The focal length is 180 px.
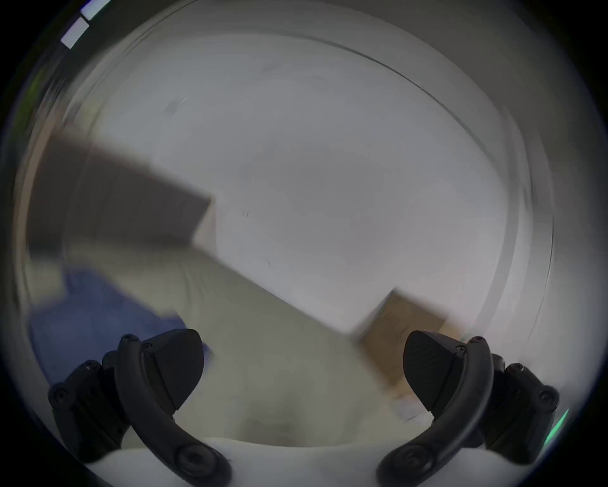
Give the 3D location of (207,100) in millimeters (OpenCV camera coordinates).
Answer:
(-921, -1369, 1180)

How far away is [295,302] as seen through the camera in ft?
4.05

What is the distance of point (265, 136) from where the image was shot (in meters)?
1.22

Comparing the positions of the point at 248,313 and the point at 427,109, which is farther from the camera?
the point at 427,109

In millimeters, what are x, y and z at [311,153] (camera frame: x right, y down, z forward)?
(51, -678, 1240)

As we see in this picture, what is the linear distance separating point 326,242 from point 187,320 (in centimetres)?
98.6

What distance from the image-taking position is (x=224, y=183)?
1.21 metres

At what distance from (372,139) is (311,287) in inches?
50.33

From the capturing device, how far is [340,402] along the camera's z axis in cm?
47.0

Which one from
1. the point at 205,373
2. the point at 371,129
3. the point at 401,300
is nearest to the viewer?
the point at 205,373

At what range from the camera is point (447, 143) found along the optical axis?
1.30 metres

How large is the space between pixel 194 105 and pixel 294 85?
38.62 inches

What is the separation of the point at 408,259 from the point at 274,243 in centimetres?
104.0

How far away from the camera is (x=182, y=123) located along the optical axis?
1169mm

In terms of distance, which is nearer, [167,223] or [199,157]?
[167,223]

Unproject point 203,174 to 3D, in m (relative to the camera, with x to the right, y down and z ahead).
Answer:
(-0.781, -0.539, 1.195)

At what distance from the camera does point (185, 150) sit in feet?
3.87

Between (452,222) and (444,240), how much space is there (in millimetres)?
207

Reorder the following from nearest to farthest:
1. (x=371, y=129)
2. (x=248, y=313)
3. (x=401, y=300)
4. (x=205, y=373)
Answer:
(x=205, y=373), (x=248, y=313), (x=401, y=300), (x=371, y=129)

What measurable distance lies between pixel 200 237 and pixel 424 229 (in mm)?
1764

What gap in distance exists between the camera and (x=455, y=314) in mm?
1302

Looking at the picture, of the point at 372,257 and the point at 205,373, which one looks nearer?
the point at 205,373

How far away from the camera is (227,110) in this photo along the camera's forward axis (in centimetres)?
119.9
